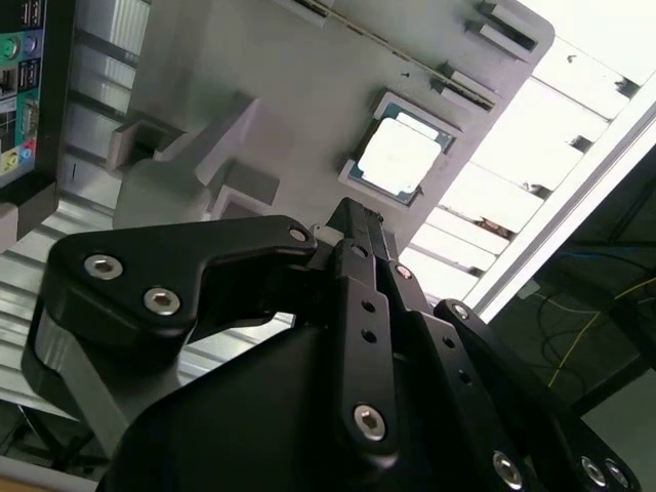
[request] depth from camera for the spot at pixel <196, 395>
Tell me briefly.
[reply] Somewhere near 6.4 centimeters.
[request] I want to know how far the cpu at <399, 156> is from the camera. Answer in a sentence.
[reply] That's 25.9 centimeters.
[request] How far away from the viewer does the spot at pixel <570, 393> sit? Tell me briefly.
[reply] 162.2 centimeters.
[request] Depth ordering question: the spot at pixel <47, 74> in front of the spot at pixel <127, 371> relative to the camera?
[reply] no
